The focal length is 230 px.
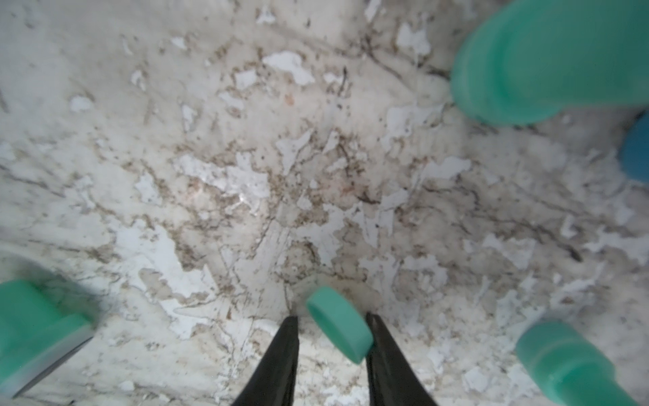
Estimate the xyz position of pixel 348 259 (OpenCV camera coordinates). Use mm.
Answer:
(9, 21, 87)

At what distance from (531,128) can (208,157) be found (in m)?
0.102

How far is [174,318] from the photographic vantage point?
0.098 metres

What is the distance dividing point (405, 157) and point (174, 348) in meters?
0.126

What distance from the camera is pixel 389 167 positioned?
0.245 ft

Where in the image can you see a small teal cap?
(338,328)

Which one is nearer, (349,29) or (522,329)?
(349,29)

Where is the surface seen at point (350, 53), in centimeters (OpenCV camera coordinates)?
(0.7, -3.9, 6.4)

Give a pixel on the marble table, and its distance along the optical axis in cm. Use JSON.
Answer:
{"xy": [246, 158], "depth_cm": 7.4}

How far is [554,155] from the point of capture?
73 millimetres

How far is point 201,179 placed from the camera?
77mm

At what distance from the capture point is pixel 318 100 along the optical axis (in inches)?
2.67

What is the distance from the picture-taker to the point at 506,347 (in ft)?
0.337

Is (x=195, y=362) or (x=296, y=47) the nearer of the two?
(x=296, y=47)

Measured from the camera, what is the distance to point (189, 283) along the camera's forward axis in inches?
3.61

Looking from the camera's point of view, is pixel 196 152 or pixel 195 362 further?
pixel 195 362

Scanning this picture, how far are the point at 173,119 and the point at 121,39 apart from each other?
0.022 metres

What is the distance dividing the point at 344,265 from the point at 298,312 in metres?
0.029

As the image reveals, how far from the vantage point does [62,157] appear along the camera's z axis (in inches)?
2.93
